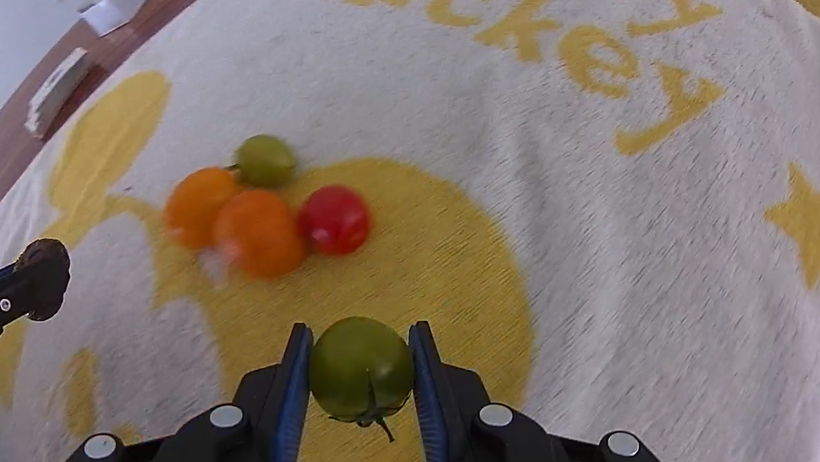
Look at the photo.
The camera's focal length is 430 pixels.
What's the orange fruit at (255, 230)'s width? Give it in meters.
Answer:
I'd say 0.038 m.
I want to know how far the yellow-and-white towel at (639, 187) is from the camera. Give it in meters.
Answer:
Its depth is about 0.148 m.
Which is farther away in this picture, the green fruit at (363, 371) or the orange fruit at (255, 230)?
Answer:
It would be the orange fruit.
